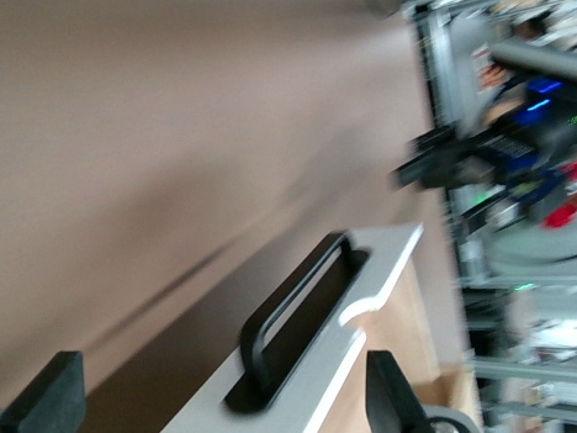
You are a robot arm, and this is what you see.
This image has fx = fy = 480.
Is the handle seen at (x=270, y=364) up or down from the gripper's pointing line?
down

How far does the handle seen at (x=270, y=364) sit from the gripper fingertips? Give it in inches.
around 3.8 inches

